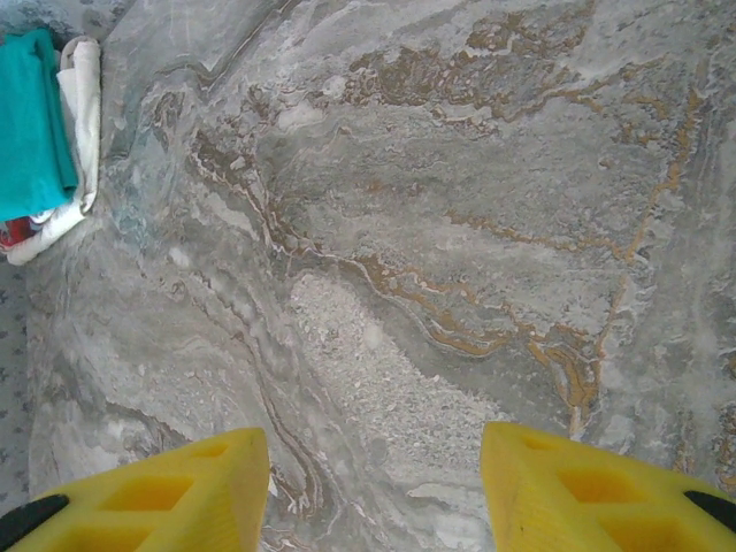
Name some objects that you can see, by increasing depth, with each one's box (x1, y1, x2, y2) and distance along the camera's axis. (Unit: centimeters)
teal folded cloth: [0, 30, 78, 221], 44.1 cm
white folded cloth: [7, 37, 101, 266], 45.1 cm

